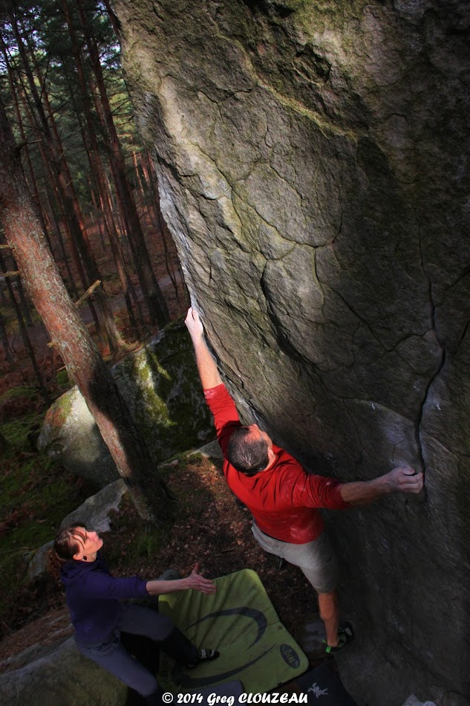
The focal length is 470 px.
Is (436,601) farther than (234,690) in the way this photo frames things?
No

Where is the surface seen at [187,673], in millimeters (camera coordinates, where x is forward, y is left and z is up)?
(3982, 402, -2708)

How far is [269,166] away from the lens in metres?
2.43

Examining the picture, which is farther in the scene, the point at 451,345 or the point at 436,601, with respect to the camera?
the point at 436,601

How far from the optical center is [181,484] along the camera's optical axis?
6.44m

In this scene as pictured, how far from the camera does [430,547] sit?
2.86m

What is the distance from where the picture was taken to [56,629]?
194 inches

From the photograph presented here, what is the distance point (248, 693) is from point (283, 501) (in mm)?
1797

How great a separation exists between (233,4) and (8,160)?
3.42m

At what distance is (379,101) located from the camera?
195 cm

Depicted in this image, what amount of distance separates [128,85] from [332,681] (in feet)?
14.4

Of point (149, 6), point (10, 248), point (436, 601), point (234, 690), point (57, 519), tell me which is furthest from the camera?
point (57, 519)

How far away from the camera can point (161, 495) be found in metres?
5.73

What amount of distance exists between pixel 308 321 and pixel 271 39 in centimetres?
140

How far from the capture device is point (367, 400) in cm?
275

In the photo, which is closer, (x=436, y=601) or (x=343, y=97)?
(x=343, y=97)

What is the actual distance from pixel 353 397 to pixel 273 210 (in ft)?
3.88

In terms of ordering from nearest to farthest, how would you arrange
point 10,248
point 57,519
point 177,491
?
1. point 10,248
2. point 177,491
3. point 57,519

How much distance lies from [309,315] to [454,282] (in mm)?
845

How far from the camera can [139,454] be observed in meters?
5.61

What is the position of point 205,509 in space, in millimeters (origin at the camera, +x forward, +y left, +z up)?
(5824, 367, -1932)

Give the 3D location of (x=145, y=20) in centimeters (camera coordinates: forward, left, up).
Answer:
(238, 45, 168)

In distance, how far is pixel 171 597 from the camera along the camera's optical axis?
4.60 metres
